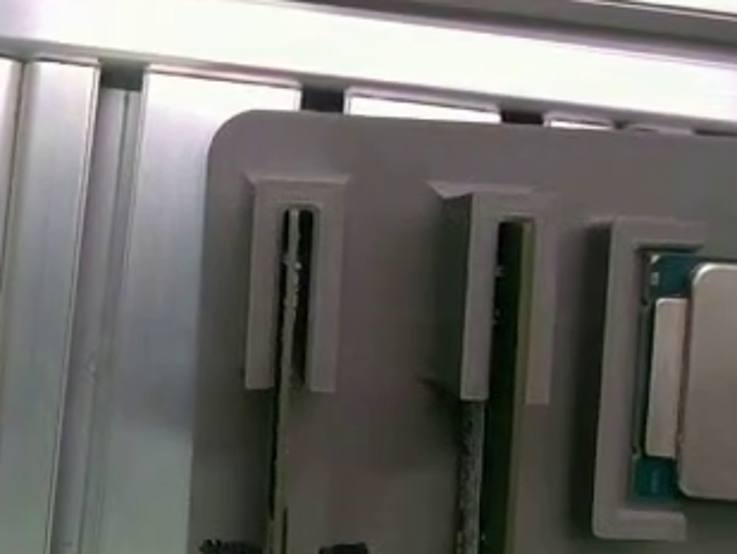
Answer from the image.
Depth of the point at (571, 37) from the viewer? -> Somewhere near 19.5 centimetres.
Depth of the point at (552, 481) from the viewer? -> Somewhere near 18.4 centimetres.
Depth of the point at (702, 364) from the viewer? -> Somewhere near 17.5 centimetres.
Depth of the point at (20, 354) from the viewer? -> Somewhere near 17.9 centimetres.
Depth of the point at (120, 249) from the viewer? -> Somewhere near 18.1 centimetres.
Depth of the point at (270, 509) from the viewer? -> Somewhere near 16.9 centimetres.
